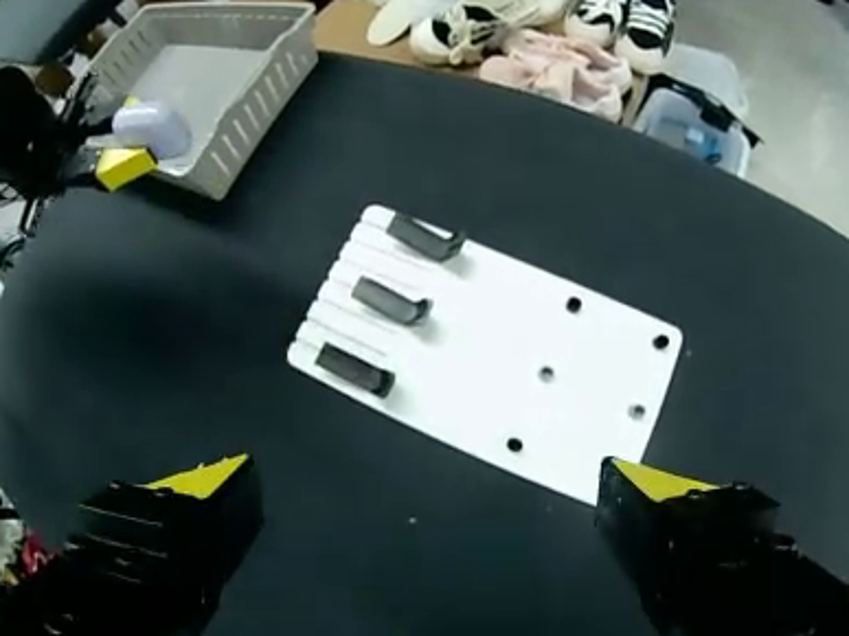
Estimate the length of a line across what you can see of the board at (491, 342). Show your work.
Physical span ≈ 16.1 cm
Opposite edges: (447, 444), (526, 263)
Span in the image = √((526 − 447)² + (444 − 263)²) = 197 px
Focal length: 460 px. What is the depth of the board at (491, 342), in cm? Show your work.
Depth = focal length × physical span / span in the image = 460 × 16.1 / 197 = 37.6 cm
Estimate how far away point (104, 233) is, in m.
0.46
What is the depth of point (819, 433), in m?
0.31
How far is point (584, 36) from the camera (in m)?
0.74
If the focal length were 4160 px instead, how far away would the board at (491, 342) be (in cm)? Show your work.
Depth = focal length × physical span / span in the image = 4160 × 16.1 / 197 = 340.0 cm
